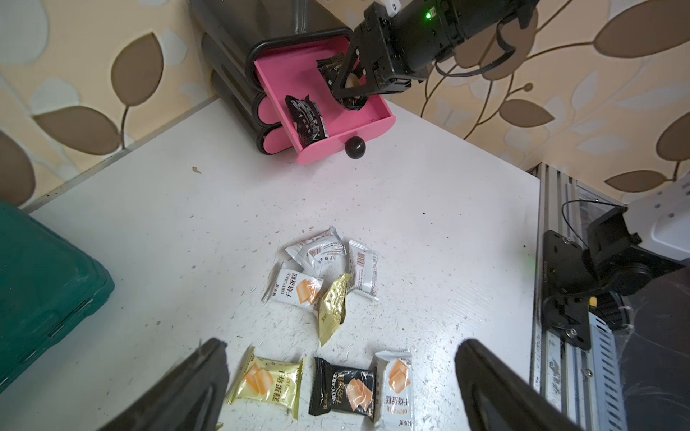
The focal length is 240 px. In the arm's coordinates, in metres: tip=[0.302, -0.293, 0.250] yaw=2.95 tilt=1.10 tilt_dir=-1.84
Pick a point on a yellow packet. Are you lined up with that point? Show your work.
Yellow packet: pixel (267, 380)
Where the gripper would land if lowered vertically: (313, 382)
Offset right in the image ≈ -0.051 m
Offset up in the image ≈ 0.000 m
Image right, in the arm's axes = (cos(yaw), sin(yaw)) = (cos(2.95), sin(2.95)) = (-0.982, 0.190)
Image up, in the arm's axes = (-sin(yaw), cos(yaw)) = (-0.190, -0.982)
Move = offset right × image right + offset up × image up = -0.051 × (-0.982, 0.190) + 0.000 × (-0.190, -0.982) = (0.050, -0.010) m
Goal = tip + move = (0.302, -0.293) + (0.050, -0.010) = (0.352, -0.303) m
Length of the move = √(0.050² + (-0.010)²) = 0.051 m
Lined up (within 0.02 m)? 0.051 ≥ 0.02, so no
